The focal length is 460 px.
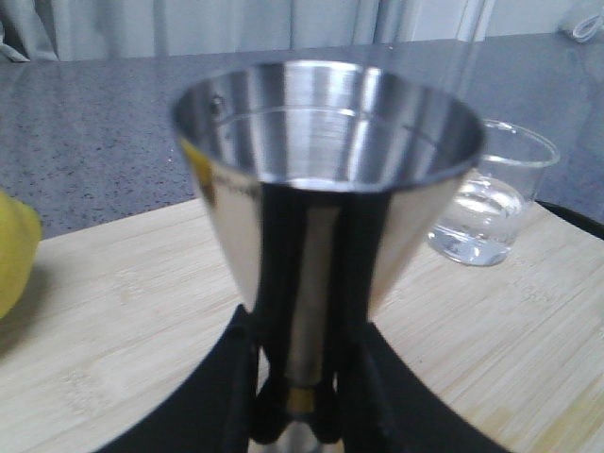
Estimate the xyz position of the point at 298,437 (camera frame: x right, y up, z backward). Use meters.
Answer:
(-0.001, -0.046, -0.095)

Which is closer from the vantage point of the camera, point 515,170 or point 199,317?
point 199,317

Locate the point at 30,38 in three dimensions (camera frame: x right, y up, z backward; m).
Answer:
(-0.262, 0.163, -0.453)

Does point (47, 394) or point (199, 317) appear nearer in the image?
point (47, 394)

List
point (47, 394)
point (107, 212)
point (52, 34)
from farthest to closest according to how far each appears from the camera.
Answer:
point (52, 34), point (107, 212), point (47, 394)

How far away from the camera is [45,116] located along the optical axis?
1.202 feet

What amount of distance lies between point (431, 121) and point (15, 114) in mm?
367

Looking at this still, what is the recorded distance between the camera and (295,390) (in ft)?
0.279

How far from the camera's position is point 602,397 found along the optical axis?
6.92 inches

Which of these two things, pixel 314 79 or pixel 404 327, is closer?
pixel 314 79

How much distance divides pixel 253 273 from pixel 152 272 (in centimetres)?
14.6

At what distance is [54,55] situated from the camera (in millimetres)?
476

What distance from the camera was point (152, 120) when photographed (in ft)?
1.259

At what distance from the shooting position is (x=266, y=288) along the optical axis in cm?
7.4

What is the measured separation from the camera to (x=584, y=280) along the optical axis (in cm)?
23.7

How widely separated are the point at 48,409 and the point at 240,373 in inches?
4.05

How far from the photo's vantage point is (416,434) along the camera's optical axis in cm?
6.6

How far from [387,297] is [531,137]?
0.358 ft

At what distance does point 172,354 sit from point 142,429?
113 millimetres

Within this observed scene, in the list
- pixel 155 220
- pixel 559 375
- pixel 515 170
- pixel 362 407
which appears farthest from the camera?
pixel 155 220

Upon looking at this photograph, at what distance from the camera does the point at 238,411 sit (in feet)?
0.230

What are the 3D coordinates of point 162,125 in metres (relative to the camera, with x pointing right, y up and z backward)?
(-0.113, 0.067, -0.379)

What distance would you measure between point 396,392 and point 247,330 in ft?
0.098
